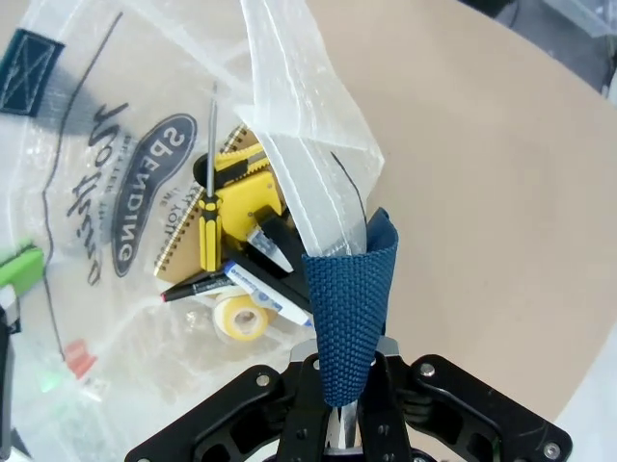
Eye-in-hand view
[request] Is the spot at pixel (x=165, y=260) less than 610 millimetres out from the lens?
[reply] Yes
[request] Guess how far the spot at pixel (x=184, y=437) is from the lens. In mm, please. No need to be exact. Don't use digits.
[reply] Seventy-four millimetres
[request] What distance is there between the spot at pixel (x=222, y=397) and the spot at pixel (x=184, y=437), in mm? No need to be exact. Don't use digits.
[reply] Eighteen millimetres
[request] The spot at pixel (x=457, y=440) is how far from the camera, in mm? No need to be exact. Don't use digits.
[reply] Eighty-three millimetres
